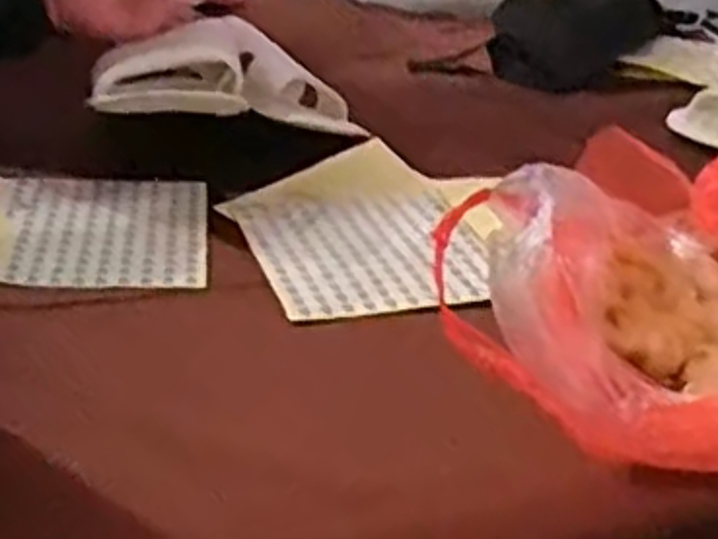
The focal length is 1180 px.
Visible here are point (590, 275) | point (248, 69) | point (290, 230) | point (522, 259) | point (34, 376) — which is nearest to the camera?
point (522, 259)

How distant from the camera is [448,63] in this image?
1176mm

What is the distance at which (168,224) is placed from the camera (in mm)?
797

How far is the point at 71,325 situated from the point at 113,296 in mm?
33

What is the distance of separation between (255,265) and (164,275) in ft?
0.204

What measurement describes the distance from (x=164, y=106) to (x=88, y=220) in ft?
0.337

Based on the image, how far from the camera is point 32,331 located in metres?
0.701

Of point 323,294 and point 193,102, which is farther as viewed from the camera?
point 193,102

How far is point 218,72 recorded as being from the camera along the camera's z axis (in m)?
0.846

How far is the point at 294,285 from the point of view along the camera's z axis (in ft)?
2.420

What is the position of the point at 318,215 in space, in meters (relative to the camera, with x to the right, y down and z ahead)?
(-0.029, -0.039, 0.841)

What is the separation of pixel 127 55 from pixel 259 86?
0.370ft

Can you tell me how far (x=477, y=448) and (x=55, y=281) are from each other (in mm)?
280

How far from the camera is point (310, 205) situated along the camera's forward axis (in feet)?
2.794

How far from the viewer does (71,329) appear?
0.710 meters

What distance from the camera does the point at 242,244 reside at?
79.1cm

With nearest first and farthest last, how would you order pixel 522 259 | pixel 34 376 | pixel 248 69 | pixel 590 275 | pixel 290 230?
pixel 522 259
pixel 590 275
pixel 34 376
pixel 290 230
pixel 248 69

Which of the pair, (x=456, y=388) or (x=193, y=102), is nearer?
(x=456, y=388)

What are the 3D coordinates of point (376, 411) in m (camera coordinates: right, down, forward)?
(0.010, 0.086, 0.717)

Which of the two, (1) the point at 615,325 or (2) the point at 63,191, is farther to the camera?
(2) the point at 63,191

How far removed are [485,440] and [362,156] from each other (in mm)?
267

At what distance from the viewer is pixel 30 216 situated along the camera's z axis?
0.800 meters

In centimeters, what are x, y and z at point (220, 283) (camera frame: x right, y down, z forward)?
(-8.8, 0.9, 74.7)
